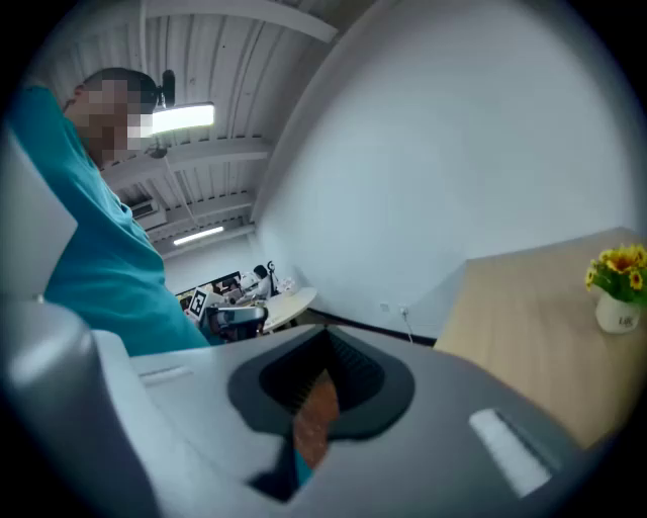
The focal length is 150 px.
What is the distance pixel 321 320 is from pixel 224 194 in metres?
3.271

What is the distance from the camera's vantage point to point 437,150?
0.648 m

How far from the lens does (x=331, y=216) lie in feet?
5.000

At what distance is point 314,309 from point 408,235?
205.4cm

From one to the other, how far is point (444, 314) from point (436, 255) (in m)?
0.468

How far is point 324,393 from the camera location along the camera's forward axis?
1.036 metres

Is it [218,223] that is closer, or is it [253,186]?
[253,186]

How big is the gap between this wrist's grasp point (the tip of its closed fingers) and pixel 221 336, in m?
0.295

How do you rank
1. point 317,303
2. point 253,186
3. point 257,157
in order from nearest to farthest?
point 257,157 → point 317,303 → point 253,186

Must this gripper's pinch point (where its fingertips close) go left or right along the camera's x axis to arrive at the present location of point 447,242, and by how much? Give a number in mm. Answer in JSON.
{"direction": "right", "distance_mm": 765}

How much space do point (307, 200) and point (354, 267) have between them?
3.045 ft

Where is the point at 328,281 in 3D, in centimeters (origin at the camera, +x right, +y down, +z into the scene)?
(5.9, 35.8, 195.4)

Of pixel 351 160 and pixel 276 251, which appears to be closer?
pixel 351 160

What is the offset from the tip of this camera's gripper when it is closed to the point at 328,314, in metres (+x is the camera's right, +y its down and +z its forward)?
(0.078, 0.873, 2.157)

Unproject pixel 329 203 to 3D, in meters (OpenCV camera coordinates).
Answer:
(0.056, -0.503, 1.486)

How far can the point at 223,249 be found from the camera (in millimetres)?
3978

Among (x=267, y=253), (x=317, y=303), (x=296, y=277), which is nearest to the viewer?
(x=317, y=303)

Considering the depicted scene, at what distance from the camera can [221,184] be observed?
8.381 ft

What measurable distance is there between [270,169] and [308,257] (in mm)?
1470

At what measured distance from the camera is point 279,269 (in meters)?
3.284

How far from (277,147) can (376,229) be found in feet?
5.429

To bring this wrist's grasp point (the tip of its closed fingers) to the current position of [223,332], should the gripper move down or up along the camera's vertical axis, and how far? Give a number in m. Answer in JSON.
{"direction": "down", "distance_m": 0.115}

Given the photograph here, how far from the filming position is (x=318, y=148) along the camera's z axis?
4.318 feet

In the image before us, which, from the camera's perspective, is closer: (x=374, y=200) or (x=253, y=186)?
(x=374, y=200)

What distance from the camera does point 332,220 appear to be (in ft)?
5.013

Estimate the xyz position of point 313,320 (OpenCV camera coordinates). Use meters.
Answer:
(-0.159, 1.099, 2.419)

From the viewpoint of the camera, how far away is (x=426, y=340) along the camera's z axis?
1080 mm
